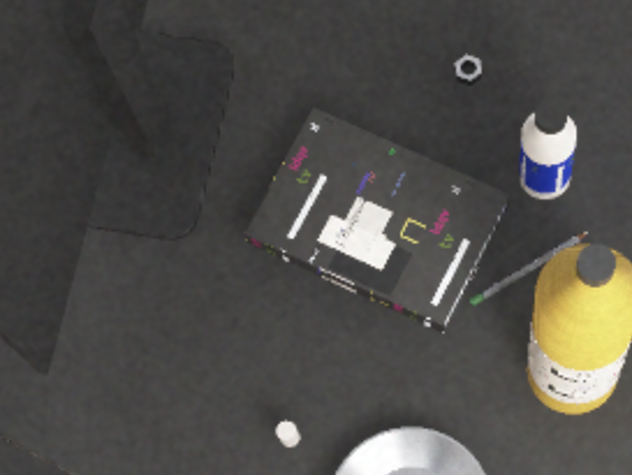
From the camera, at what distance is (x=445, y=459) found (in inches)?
54.35

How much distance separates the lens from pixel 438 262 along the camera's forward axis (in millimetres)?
1434

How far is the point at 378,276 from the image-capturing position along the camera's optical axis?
1436 mm

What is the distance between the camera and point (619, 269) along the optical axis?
1.155 metres

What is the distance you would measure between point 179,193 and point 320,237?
0.156m

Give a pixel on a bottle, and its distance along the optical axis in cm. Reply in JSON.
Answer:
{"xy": [547, 151], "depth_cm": 137.4}

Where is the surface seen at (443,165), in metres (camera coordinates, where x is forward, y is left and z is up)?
(1.469, -0.127, 0.071)

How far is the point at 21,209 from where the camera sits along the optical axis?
1.256 metres

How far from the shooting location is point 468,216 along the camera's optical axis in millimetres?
1448

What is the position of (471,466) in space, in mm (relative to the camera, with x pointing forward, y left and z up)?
(1368, -145, -214)

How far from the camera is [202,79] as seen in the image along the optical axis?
5.080 feet

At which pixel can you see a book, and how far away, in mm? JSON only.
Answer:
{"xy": [378, 218], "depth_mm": 1457}

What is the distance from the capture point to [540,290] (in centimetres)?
119.2
